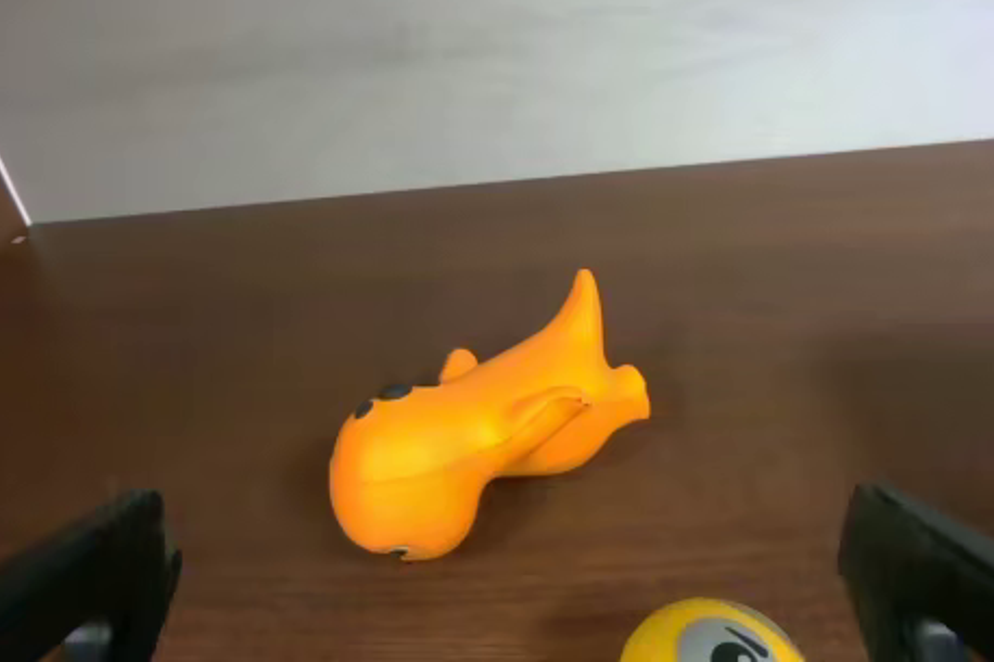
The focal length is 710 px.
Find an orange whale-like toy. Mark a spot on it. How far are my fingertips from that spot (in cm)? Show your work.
Where the fingertips would meet: at (509, 522), depth ≈ 9.5 cm
Orange whale-like toy: at (519, 413), depth ≈ 28.2 cm
Ahead = object depth − fingertip depth = 28.2 − 9.5 = 18.7 cm
Right of the fingertips ≈ 0.2 cm
Down from the fingertips ≈ 2.2 cm
Total distance = √(ahead² + right² + down²) = √(18.7² + 0.2² + 2.2²) = 18.8 cm
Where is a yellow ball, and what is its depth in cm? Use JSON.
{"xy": [702, 630], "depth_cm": 19.4}
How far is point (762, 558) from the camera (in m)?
0.275
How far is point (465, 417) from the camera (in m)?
0.279
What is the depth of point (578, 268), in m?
0.487
